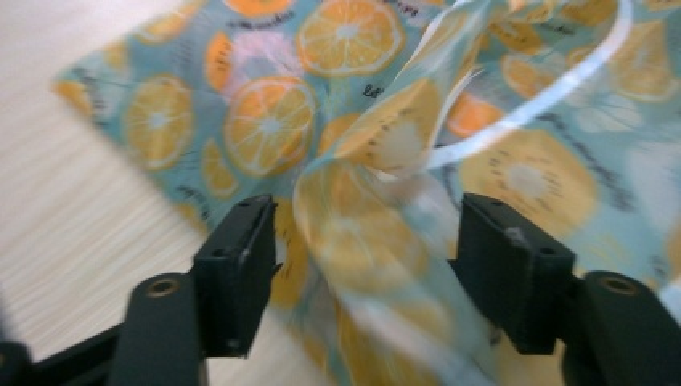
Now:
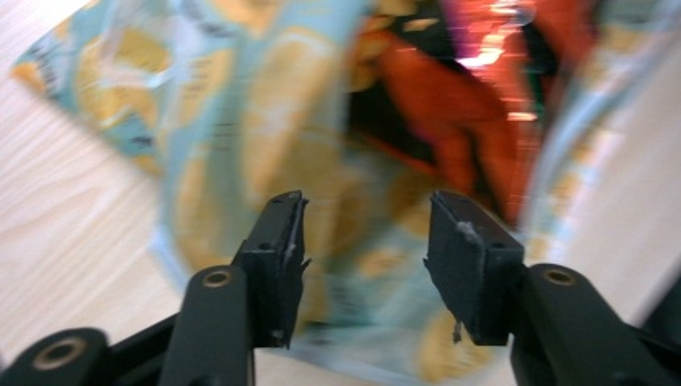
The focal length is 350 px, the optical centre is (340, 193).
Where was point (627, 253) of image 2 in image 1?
out of view
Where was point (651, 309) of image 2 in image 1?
out of view
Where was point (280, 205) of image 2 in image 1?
on the gripper
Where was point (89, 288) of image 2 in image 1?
out of view
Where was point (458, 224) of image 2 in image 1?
on the gripper
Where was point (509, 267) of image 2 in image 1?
on the gripper
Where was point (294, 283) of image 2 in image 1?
on the gripper
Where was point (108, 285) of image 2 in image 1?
out of view
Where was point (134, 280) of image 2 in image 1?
out of view
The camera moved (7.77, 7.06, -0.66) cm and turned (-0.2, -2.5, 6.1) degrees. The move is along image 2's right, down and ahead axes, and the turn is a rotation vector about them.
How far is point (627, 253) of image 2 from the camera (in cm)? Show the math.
Match in image 1: out of view, so can't triangulate
Depth by eye ~ 16.4 cm
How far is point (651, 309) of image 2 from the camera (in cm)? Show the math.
Match in image 1: out of view, so can't triangulate
Depth by eye ~ 15.5 cm
